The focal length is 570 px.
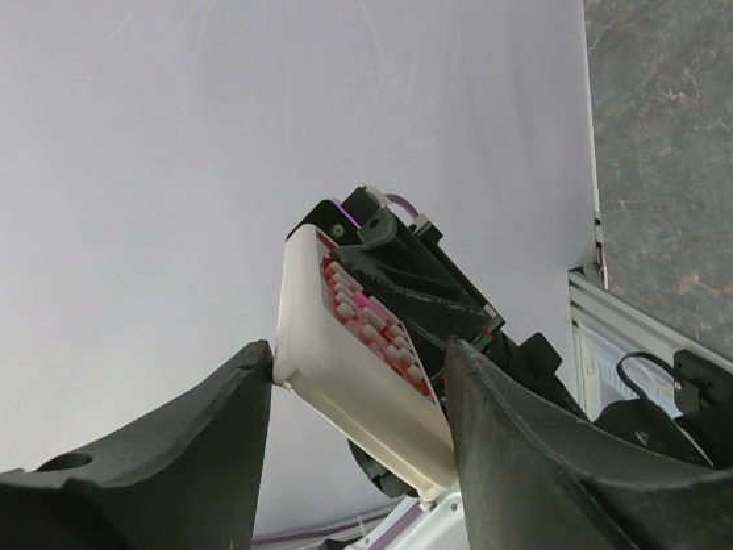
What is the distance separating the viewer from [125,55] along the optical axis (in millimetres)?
580

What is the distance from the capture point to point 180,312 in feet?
2.203

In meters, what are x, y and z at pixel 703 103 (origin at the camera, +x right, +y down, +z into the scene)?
(0.270, -0.137, 0.455)

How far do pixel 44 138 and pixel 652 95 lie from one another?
0.596 metres

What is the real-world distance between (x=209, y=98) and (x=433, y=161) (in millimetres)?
262

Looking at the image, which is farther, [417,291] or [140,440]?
[417,291]

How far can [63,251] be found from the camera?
0.625m

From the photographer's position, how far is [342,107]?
25.11 inches

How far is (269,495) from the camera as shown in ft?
2.525

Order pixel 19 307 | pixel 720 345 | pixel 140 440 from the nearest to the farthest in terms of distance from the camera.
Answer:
pixel 140 440
pixel 720 345
pixel 19 307

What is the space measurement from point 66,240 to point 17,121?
0.424 ft

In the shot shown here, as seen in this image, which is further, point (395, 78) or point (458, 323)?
point (395, 78)

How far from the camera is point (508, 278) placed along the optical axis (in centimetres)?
74.3

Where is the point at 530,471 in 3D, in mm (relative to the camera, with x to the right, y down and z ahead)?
(21, 26, 73)

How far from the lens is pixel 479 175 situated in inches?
27.29

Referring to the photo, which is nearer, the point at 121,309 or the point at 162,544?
the point at 162,544

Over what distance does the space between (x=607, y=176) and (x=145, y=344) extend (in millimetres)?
560

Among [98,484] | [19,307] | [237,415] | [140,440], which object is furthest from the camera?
[19,307]

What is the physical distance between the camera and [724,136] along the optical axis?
444 mm

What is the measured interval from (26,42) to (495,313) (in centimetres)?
55.3

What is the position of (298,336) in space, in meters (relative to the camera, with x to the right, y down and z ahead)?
(-0.016, 0.015, 0.136)

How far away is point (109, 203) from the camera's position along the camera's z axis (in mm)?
619

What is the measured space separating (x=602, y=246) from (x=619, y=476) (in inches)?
27.02
